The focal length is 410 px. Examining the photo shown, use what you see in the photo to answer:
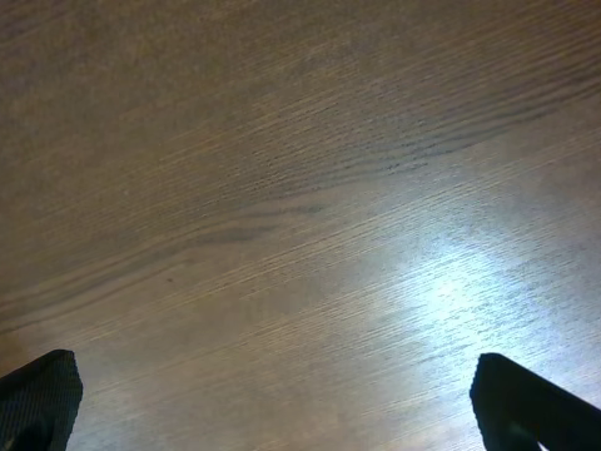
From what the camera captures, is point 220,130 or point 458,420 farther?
point 458,420

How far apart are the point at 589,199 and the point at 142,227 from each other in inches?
12.48

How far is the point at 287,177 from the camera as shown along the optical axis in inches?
10.70

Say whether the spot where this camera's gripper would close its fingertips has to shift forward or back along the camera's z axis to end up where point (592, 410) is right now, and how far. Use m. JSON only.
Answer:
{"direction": "back", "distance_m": 0.025}

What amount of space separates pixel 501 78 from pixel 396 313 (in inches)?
6.99

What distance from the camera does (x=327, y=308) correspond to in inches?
12.07

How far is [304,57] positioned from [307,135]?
0.157 feet

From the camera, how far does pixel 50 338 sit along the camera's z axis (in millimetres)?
289

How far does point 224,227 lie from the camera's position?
0.278 metres

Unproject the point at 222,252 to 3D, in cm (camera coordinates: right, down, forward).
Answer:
(-5.5, 1.9, 28.3)

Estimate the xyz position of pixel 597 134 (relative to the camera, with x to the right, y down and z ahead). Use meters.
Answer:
(0.202, -0.062, 0.287)

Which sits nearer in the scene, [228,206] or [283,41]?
[283,41]

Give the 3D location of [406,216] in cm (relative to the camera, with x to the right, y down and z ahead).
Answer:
(7.4, -0.7, 29.0)

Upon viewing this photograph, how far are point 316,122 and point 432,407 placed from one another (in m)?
0.256

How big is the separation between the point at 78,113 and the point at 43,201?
2.53 inches

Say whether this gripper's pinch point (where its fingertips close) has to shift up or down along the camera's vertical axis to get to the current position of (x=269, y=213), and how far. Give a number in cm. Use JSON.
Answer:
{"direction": "up", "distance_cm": 4.3}

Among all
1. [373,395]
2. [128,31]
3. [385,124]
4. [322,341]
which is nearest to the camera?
[128,31]

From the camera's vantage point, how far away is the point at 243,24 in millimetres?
240

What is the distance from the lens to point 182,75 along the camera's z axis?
245 mm

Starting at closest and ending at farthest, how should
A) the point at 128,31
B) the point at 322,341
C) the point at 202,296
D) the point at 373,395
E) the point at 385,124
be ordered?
the point at 128,31 < the point at 385,124 < the point at 202,296 < the point at 322,341 < the point at 373,395

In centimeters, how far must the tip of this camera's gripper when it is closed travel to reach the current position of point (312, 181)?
19.2

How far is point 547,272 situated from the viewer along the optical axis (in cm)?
31.7

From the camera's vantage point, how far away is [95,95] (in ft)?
0.795

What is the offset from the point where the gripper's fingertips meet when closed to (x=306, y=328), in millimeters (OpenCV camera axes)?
(10, 44, 215)

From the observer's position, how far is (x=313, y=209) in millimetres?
281

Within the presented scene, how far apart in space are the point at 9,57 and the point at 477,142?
11.81 inches

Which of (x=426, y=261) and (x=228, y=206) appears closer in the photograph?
(x=228, y=206)
